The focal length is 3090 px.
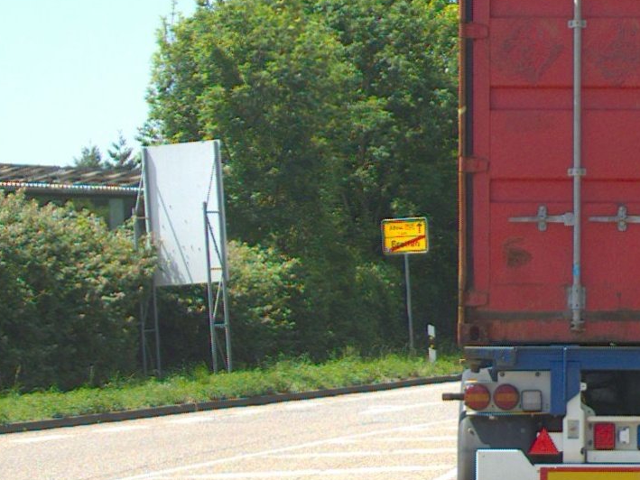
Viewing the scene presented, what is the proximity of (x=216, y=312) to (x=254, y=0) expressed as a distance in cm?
1132

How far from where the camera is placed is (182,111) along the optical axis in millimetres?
63991

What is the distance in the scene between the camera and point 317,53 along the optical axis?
63075 millimetres

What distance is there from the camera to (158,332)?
1939 inches

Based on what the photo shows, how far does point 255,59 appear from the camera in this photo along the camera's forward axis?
62.0 m

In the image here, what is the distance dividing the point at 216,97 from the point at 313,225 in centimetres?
318

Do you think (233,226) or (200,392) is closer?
(200,392)

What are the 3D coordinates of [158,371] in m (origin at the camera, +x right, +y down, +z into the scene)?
(-2.54, 2.05, 48.97)

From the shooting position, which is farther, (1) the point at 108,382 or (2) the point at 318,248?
(2) the point at 318,248

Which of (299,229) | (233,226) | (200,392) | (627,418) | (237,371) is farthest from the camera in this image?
(299,229)

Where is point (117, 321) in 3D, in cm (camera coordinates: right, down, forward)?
(-307, 124, 4740)

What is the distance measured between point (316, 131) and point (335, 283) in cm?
313

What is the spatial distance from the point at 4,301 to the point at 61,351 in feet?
4.10

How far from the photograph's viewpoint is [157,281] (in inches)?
1955

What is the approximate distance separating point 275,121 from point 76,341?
16.2 metres

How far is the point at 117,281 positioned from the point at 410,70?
23.7 meters

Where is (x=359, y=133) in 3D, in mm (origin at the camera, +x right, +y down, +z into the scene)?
(910, -2422, 70928)

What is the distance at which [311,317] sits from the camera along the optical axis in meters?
58.2

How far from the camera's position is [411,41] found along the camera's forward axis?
7140 cm

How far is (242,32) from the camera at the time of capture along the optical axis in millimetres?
62931

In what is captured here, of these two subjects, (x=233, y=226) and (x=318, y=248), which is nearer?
(x=233, y=226)

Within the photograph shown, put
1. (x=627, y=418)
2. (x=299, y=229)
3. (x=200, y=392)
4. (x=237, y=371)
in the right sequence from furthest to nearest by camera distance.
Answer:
1. (x=299, y=229)
2. (x=237, y=371)
3. (x=200, y=392)
4. (x=627, y=418)

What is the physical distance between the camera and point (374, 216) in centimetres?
6687
